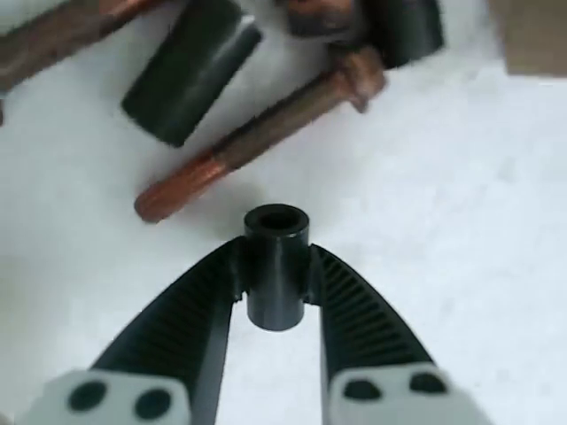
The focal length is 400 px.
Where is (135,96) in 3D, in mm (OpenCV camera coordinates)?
(-40, -30, 102)

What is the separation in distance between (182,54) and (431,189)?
0.088m

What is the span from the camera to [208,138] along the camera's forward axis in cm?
11.6

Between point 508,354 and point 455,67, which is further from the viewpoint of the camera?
point 508,354

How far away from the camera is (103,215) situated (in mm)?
116

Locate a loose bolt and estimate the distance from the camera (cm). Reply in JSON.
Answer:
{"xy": [258, 133], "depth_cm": 11.2}

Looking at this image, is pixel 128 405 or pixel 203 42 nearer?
pixel 128 405

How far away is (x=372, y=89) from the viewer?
0.110m

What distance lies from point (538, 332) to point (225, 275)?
135 mm

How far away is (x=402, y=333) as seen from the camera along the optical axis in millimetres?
95

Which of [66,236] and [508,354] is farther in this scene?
[508,354]

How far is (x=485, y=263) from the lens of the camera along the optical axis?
149 mm

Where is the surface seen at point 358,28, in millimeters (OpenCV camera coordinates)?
(18, -52, 113)

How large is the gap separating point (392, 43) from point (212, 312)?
0.083 meters

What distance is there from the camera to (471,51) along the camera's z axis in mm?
122

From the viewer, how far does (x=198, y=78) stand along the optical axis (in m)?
0.101

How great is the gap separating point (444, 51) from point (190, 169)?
0.083m

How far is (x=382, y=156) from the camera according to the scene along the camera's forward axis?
128 mm
